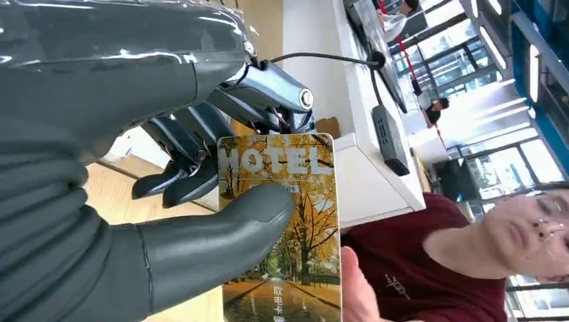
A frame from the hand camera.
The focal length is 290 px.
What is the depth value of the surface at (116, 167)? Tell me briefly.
Estimated at 33.0 cm.
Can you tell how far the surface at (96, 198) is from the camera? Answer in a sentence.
I'd estimate 30.1 cm.
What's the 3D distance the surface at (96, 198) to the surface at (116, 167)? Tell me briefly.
4.4 cm
